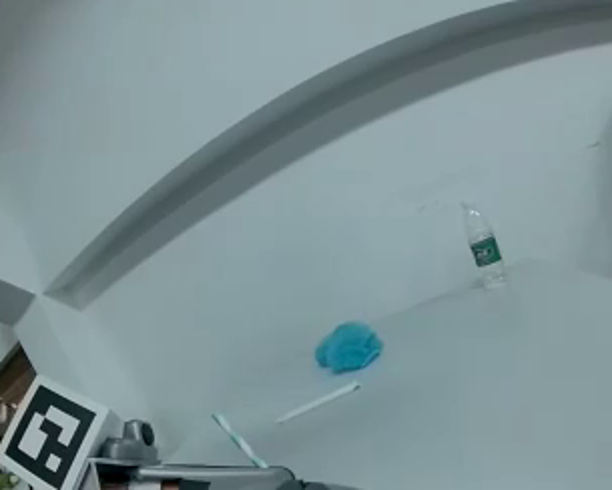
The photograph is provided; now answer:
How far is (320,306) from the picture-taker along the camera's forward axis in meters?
1.037

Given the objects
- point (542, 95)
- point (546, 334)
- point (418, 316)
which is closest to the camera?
point (546, 334)

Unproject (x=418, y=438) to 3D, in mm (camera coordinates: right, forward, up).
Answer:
(139, 299, -225)

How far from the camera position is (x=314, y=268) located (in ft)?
3.417

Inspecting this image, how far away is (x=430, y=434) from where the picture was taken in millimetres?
297

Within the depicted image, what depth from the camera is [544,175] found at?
0.893m

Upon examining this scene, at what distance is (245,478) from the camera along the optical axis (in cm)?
14.7

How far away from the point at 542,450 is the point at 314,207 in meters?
0.919

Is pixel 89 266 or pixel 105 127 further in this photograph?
pixel 89 266

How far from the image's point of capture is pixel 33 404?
132 mm

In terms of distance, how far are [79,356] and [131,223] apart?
0.703m

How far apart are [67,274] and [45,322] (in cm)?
28.4

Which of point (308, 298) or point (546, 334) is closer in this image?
point (546, 334)

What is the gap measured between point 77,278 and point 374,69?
1.479m

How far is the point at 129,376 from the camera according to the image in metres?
1.237

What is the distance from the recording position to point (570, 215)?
0.872 meters

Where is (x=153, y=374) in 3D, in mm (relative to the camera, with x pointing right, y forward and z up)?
(-707, 1204, -554)

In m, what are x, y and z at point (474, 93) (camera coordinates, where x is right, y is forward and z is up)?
(0.535, 0.936, 0.523)

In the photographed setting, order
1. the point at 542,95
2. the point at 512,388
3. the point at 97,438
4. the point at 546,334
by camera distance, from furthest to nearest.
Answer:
the point at 542,95 > the point at 546,334 > the point at 512,388 > the point at 97,438

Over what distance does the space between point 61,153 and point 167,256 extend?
2.151ft

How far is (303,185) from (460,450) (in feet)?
2.991

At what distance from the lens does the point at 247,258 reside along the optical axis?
3.573 feet

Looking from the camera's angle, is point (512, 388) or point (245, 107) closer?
point (512, 388)
